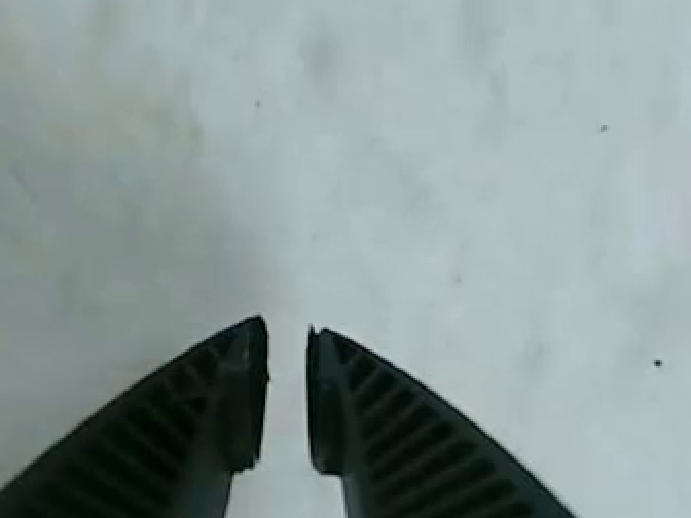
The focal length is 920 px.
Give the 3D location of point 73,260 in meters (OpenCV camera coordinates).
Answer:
(-0.047, 0.000, 0.158)

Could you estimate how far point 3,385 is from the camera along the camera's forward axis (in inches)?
6.22

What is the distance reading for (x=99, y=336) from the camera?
16.0 cm

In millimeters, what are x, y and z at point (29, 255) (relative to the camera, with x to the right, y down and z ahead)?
(-54, -1, 156)

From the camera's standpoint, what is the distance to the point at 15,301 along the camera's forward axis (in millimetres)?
157

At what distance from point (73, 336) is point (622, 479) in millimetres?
109

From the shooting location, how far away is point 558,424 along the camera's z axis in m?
0.181

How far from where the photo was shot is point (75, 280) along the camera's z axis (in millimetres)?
158

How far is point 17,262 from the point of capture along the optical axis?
15.6cm

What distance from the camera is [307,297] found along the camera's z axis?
167 millimetres

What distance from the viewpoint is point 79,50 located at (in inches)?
6.05

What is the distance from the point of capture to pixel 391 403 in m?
0.117

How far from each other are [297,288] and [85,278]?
1.45 inches

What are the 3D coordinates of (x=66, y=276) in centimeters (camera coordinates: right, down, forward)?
(-4.8, 0.3, 15.8)
